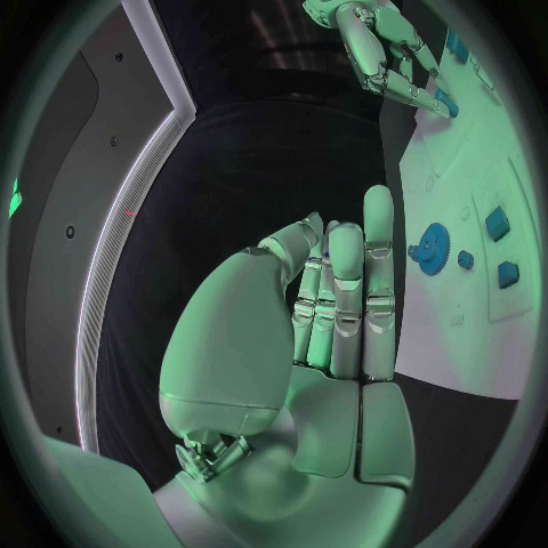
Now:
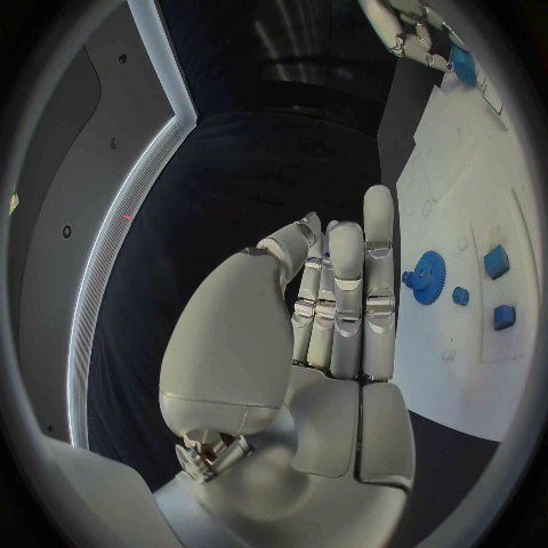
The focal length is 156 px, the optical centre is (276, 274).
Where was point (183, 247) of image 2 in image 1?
[187, 238]
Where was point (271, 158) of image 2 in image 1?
[272, 145]
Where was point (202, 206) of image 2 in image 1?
[205, 196]
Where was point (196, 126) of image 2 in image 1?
[196, 118]
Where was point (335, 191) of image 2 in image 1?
[337, 176]
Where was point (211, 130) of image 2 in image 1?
[211, 122]
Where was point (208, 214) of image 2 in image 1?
[211, 204]
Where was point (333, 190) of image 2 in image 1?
[336, 174]
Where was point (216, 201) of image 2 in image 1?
[219, 191]
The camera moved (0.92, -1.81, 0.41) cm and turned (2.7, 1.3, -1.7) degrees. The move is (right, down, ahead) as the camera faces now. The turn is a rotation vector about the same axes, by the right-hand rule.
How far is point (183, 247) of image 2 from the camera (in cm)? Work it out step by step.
Same point in image 1: (187, 238)
Lens distortion: too large to triangulate
Estimated depth ≈ 77.4 cm
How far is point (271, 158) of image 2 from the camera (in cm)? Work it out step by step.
Same point in image 1: (272, 145)
Lens distortion: too large to triangulate
Estimated depth ≈ 82.9 cm
